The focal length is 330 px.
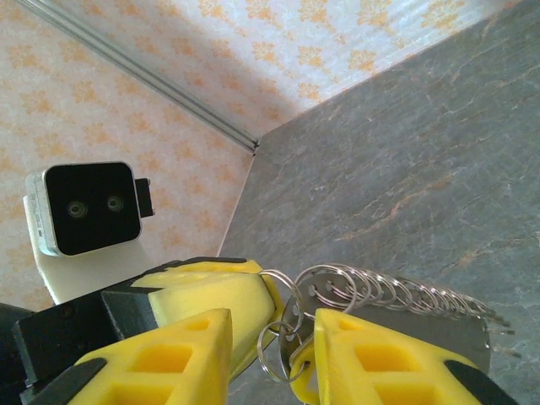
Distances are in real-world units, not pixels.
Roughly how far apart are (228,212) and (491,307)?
0.684m

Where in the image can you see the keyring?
(396,293)

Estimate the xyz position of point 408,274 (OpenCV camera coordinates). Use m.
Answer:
(0.149, 0.083, 0.362)

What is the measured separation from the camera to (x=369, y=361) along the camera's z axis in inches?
2.82

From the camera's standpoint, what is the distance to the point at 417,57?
522 millimetres

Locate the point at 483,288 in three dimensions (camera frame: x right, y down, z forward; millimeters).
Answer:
(192, 81, 299)

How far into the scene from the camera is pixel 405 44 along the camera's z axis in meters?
0.524

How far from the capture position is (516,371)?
25.4 cm

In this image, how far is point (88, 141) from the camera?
714mm

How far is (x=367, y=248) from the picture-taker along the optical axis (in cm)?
42.6

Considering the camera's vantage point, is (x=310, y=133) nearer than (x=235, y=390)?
No

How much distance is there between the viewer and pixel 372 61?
574 millimetres

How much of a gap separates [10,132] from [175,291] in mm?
730

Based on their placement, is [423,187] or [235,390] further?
[235,390]

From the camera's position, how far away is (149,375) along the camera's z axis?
0.059 metres

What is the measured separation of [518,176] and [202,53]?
24.11 inches

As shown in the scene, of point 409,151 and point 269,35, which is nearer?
point 409,151

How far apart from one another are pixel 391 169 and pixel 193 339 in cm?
43.1
